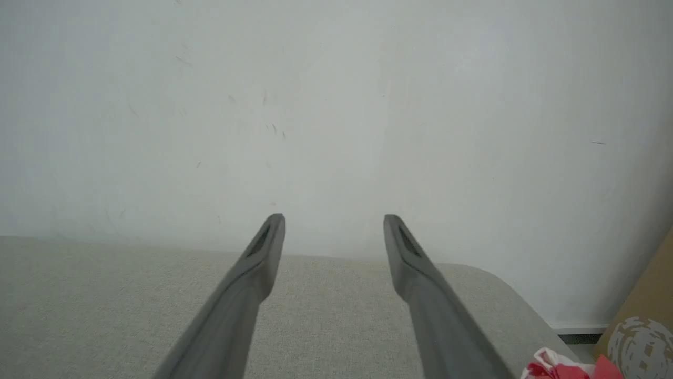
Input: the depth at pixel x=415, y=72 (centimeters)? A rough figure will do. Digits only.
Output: 49
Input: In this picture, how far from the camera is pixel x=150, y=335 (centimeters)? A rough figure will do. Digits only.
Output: 29
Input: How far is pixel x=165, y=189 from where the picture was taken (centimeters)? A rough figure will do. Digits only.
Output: 54
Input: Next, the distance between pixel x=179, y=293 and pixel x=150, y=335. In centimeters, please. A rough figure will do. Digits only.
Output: 8
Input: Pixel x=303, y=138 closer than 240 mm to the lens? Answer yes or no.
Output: no
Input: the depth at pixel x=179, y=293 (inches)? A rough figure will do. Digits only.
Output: 14
